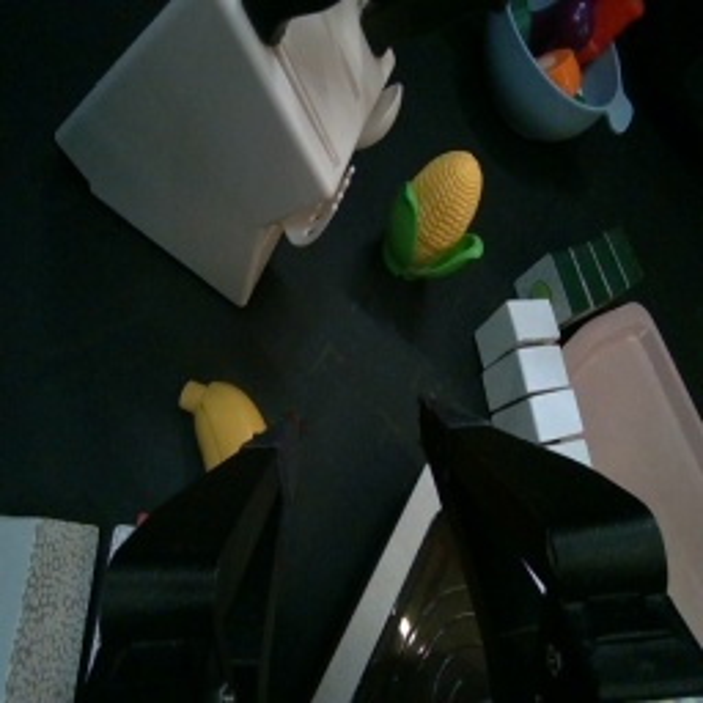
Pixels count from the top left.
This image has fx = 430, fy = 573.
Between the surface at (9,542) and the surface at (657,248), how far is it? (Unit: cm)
Around 45.8cm, point to point.
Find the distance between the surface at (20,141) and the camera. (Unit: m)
About 0.209m.
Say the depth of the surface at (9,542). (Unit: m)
0.144m.
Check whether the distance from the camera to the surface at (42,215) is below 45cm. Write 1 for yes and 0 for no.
1
